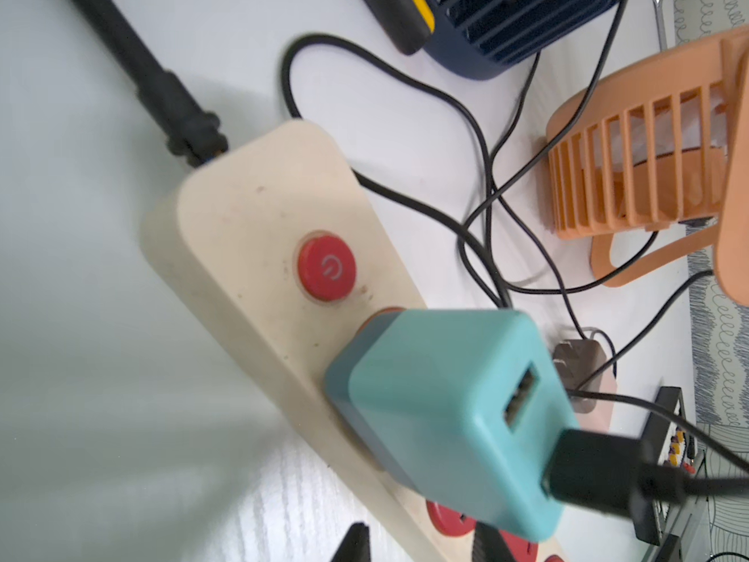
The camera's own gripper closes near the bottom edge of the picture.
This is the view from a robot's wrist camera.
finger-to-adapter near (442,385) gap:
52 millimetres
